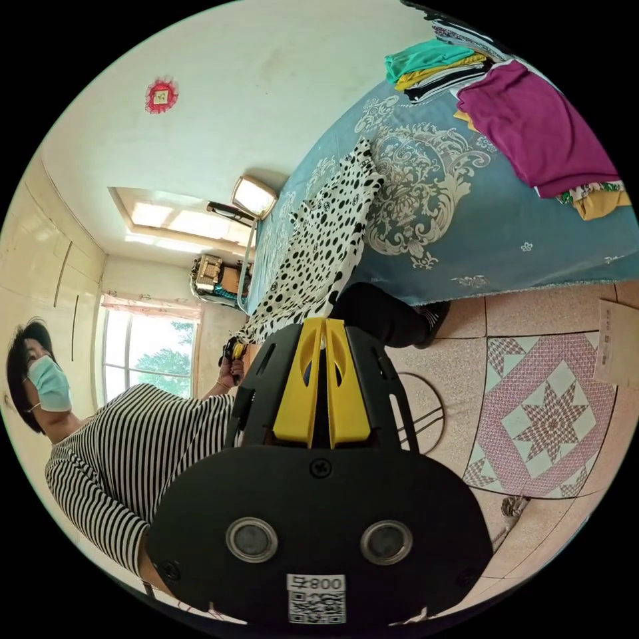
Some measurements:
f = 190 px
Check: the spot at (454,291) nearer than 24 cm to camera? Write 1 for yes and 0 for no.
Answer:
0
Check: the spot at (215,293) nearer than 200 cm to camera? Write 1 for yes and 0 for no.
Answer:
0
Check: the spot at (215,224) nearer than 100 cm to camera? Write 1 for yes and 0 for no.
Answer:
0
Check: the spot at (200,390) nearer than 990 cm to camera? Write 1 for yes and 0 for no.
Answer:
1
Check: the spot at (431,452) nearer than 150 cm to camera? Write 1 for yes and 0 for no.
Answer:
1
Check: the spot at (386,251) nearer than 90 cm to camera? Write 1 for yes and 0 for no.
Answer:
1
